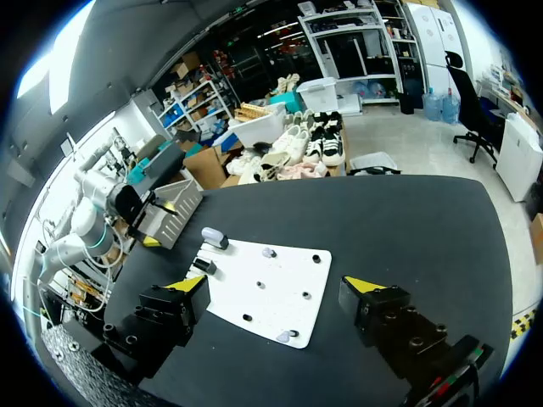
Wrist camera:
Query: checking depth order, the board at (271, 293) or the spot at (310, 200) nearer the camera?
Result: The board at (271, 293).
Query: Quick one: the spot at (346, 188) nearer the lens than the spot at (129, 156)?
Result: Yep.
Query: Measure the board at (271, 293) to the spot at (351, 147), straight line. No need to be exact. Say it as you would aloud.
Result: One thousand nine hundred nineteen millimetres.
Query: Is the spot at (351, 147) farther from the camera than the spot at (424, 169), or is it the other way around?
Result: The spot at (351, 147).
